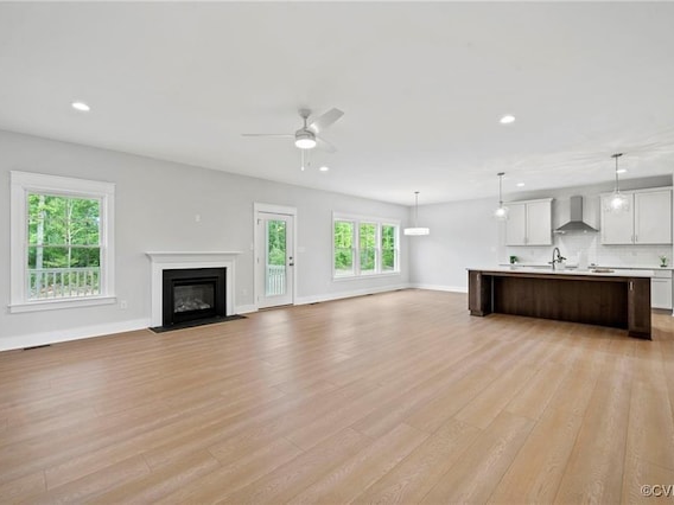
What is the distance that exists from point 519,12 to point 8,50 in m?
3.67

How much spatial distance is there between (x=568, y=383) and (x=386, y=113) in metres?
3.22

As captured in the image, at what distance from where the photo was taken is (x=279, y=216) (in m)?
7.18

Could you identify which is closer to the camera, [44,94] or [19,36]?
[19,36]

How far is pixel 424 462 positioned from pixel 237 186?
573 centimetres

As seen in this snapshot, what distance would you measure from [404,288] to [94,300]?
26.7ft

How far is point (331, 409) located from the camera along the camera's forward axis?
250cm

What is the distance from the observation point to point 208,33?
2267mm

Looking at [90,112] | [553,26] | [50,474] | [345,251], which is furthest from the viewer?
[345,251]

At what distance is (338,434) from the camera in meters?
2.16

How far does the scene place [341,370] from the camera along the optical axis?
3.30 metres

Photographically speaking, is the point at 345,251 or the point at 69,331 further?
the point at 345,251

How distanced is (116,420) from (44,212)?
11.9 feet

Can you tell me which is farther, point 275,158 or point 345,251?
point 345,251

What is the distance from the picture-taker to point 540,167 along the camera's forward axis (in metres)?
5.89

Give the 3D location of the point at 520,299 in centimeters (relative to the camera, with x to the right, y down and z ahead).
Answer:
(340, 87, 602)

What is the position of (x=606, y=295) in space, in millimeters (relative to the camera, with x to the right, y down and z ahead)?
(4256, 686, 5120)

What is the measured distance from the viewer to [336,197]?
8415mm

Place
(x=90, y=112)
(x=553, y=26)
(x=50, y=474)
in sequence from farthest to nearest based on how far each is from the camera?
1. (x=90, y=112)
2. (x=553, y=26)
3. (x=50, y=474)

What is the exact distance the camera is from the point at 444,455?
1.93 meters

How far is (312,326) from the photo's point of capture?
5.27m

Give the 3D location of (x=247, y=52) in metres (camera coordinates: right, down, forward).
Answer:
(-0.69, -1.54, 2.48)

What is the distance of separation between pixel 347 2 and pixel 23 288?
5.07m
